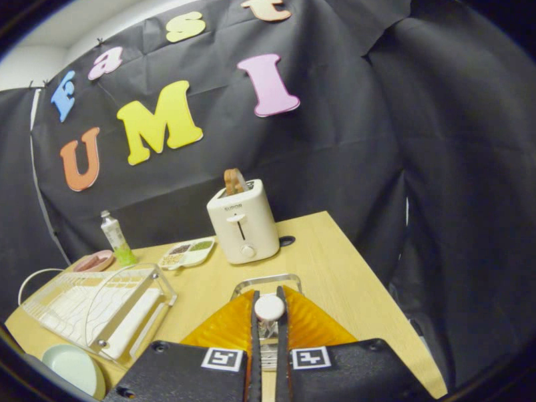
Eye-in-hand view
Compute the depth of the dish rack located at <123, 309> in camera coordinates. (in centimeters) The depth is 21.9 cm.
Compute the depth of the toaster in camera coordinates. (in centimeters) The depth is 40.6 cm.
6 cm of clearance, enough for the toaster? No
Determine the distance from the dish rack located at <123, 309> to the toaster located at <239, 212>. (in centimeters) Around 29.0 cm, point to point.
